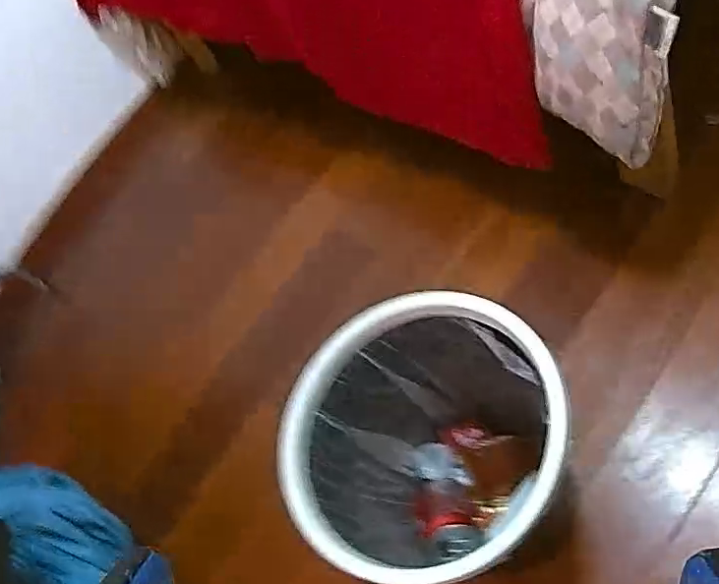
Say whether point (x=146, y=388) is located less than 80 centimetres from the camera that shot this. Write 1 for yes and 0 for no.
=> 0
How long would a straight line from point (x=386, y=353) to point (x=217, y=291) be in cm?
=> 62.9 centimetres.
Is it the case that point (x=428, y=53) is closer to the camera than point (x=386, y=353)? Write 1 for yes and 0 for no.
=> 0
